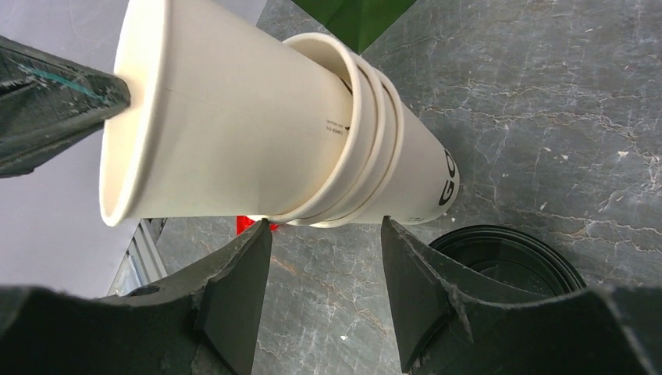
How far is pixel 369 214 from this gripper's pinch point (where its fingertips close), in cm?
3.1

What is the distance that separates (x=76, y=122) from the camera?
142mm

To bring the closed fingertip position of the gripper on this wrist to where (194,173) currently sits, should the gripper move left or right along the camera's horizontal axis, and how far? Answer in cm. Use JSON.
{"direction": "left", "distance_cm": 3.8}

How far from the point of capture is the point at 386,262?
13.5cm

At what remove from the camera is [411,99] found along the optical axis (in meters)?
0.285

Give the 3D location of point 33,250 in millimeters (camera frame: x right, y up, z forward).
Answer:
(-465, -97, 526)

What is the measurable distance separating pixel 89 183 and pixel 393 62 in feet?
1.651

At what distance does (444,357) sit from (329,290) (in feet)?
0.773

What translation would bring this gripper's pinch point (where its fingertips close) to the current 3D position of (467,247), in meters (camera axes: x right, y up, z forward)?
(0.086, -0.019, 0.057)

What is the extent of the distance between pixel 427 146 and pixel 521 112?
0.304 ft

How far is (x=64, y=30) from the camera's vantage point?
0.426 meters

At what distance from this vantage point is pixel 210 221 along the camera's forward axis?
45.3 cm

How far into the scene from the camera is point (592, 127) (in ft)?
0.647

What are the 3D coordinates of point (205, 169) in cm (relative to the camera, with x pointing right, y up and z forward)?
(-3.7, 0.6, 10.0)

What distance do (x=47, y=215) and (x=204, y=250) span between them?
280mm

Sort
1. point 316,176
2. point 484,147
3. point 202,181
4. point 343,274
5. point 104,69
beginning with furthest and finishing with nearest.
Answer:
point 104,69 → point 343,274 → point 484,147 → point 316,176 → point 202,181

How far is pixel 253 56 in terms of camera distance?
0.103m

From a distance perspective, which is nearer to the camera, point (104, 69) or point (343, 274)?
point (343, 274)

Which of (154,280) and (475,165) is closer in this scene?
(475,165)

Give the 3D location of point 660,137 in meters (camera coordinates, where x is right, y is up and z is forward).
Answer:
(0.175, 0.027, 0.177)

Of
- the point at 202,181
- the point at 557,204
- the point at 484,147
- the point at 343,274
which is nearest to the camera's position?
the point at 202,181

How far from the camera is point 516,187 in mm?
217

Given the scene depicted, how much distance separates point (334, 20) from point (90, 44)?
361 millimetres

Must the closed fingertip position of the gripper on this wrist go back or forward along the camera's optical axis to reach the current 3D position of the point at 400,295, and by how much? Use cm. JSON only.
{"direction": "back", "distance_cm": 3.8}

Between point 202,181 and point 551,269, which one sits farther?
point 551,269

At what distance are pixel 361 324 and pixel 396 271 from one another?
172mm

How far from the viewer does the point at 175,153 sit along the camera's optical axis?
0.090 m
